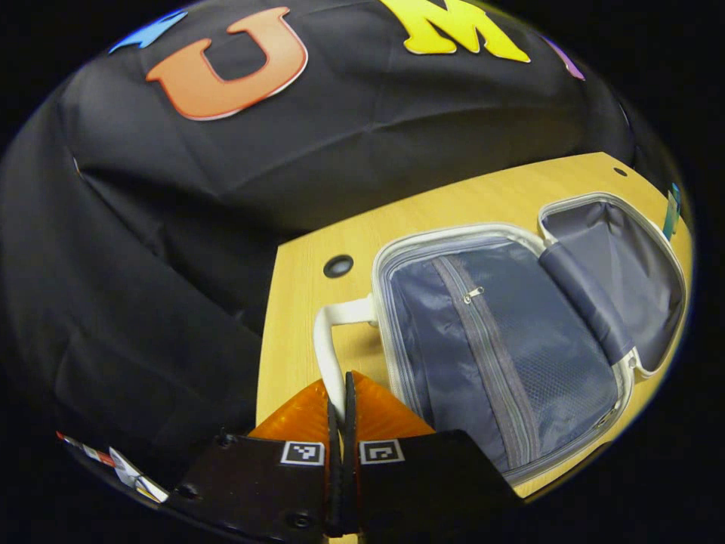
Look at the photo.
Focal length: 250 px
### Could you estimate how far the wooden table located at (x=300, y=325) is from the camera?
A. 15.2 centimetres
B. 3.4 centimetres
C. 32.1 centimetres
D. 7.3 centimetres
C

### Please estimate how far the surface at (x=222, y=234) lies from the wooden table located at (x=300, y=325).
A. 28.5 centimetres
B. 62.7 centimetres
A

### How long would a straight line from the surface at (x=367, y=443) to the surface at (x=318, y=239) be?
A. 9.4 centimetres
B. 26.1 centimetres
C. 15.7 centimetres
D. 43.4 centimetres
D

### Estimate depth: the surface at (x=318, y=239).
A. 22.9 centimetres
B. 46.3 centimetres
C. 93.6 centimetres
B

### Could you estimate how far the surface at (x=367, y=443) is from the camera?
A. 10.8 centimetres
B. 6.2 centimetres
B

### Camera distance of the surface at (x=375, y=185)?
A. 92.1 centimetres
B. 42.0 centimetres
B

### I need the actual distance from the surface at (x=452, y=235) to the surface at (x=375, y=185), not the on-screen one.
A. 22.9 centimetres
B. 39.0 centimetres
A

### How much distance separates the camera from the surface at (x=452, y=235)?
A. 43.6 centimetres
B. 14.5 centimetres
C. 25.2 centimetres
C

